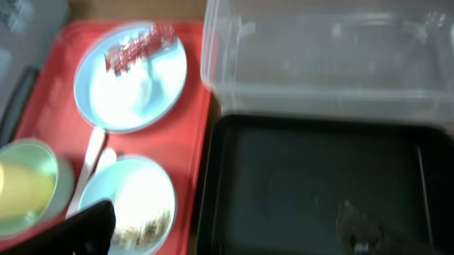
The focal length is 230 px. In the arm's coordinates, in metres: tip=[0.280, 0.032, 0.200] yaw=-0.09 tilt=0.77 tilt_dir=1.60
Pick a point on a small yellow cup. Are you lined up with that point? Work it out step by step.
Small yellow cup: at (27, 185)
Going straight down, the gripper lands at: (242, 208)
Gap right in the image ≈ -0.263 m
Gap up in the image ≈ 0.023 m
Image right, in the arm's axes = (cos(yaw), sin(yaw)) = (cos(-0.09), sin(-0.09)) = (0.996, -0.090)
Image up, in the arm's axes = (-sin(yaw), cos(yaw)) = (0.090, 0.996)
Move = gap right * image right + gap up * image up = -0.263 * (0.996, -0.090) + 0.023 * (0.090, 0.996) = (-0.260, 0.047) m
Goal = tip + move = (0.280, 0.032) + (-0.260, 0.047) = (0.020, 0.079) m
Distance to move = sqrt((-0.260)^2 + 0.047^2) = 0.264 m
Lined up (within 0.02 m)? 0.264 >= 0.02, so no
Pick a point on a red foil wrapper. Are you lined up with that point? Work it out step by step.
Red foil wrapper: at (139, 46)
Going straight down, the gripper lands at: (242, 208)
Gap right in the image ≈ -0.157 m
Gap up in the image ≈ 0.236 m
Image right, in the arm's axes = (cos(yaw), sin(yaw)) = (cos(-0.09), sin(-0.09)) = (0.996, -0.090)
Image up, in the arm's axes = (-sin(yaw), cos(yaw)) = (0.090, 0.996)
Move = gap right * image right + gap up * image up = -0.157 * (0.996, -0.090) + 0.236 * (0.090, 0.996) = (-0.135, 0.249) m
Goal = tip + move = (0.280, 0.032) + (-0.135, 0.249) = (0.145, 0.281) m
Distance to move = sqrt((-0.135)^2 + 0.249^2) = 0.283 m
Lined up (within 0.02 m)? 0.283 >= 0.02, so no
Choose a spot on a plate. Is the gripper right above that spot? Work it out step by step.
Plate: at (167, 64)
Going straight down, the gripper lands at: (242, 208)
Gap right in the image ≈ -0.116 m
Gap up in the image ≈ 0.214 m
Image right, in the arm's axes = (cos(yaw), sin(yaw)) = (cos(-0.09), sin(-0.09)) = (0.996, -0.090)
Image up, in the arm's axes = (-sin(yaw), cos(yaw)) = (0.090, 0.996)
Move = gap right * image right + gap up * image up = -0.116 * (0.996, -0.090) + 0.214 * (0.090, 0.996) = (-0.096, 0.224) m
Goal = tip + move = (0.280, 0.032) + (-0.096, 0.224) = (0.184, 0.256) m
Distance to move = sqrt((-0.096)^2 + 0.224^2) = 0.244 m
Lined up (within 0.02 m)? 0.244 >= 0.02, so no
